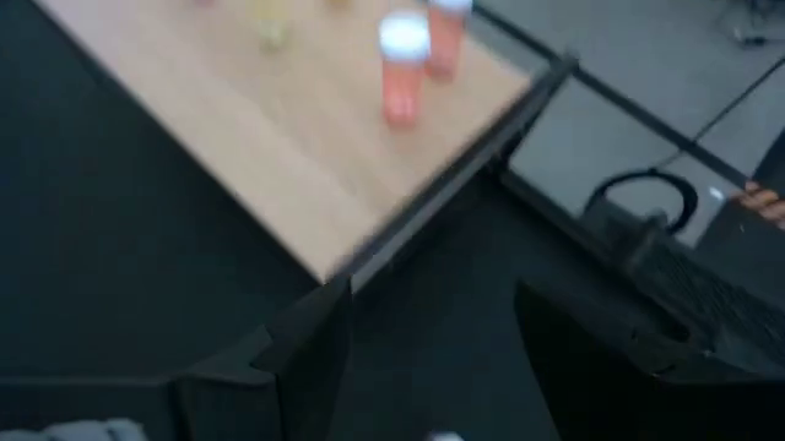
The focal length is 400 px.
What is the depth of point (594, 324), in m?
0.074
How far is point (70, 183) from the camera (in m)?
0.388
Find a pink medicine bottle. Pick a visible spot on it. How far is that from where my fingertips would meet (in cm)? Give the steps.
Where the fingertips would meet: at (433, 290), depth ≈ 10.9 cm
Pink medicine bottle: at (405, 38), depth ≈ 20.1 cm
Ahead = object depth - fingertip depth = 20.1 - 10.9 = 9.2 cm
Right of the fingertips ≈ -0.5 cm
Down from the fingertips ≈ -11.3 cm
Distance = sqrt(ahead^2 + right^2 + down^2) = sqrt(9.2^2 + (-0.5)^2 + (-11.3)^2) = 14.6 cm
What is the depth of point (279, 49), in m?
0.275
